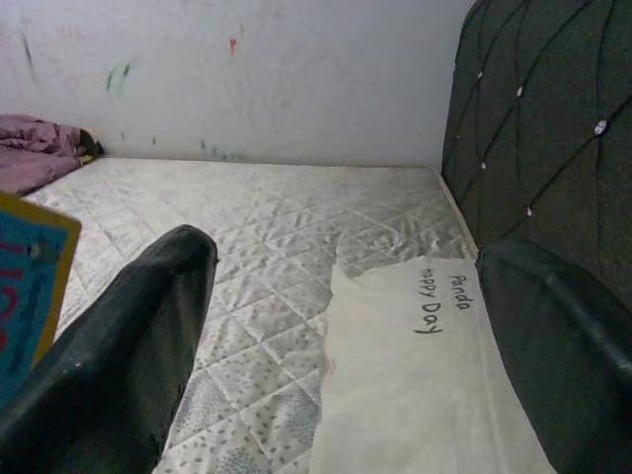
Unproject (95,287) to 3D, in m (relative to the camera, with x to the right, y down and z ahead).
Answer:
(-0.439, 0.107, 0.792)

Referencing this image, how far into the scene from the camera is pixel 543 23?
64.8 cm

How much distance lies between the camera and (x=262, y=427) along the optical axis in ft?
1.747

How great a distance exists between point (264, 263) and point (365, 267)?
0.219 meters

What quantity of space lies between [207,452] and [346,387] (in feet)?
0.675

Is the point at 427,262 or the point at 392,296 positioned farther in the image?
the point at 427,262

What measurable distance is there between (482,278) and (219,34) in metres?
1.381

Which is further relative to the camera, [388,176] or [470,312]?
[388,176]

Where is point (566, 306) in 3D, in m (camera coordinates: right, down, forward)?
(0.043, 0.013, 0.070)

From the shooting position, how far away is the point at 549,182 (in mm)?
600

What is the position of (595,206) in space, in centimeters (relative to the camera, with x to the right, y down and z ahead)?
(33.5, -3.3, 48.3)

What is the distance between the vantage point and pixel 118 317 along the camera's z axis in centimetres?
6.2

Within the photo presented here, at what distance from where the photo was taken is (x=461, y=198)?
1.064 meters

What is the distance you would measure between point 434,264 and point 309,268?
0.310 metres

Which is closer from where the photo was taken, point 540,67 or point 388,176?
point 540,67

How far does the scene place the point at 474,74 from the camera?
99.9 cm

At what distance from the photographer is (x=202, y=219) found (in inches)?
41.15

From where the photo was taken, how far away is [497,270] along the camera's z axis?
0.094 metres

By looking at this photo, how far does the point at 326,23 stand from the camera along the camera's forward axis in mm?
1213

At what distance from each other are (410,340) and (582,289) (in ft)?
1.330

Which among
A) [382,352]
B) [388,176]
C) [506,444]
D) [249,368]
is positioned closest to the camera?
[506,444]

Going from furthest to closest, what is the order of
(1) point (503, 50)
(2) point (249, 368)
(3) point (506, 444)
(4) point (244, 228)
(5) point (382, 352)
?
1. (4) point (244, 228)
2. (1) point (503, 50)
3. (2) point (249, 368)
4. (5) point (382, 352)
5. (3) point (506, 444)

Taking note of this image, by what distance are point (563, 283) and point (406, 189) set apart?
1163 millimetres
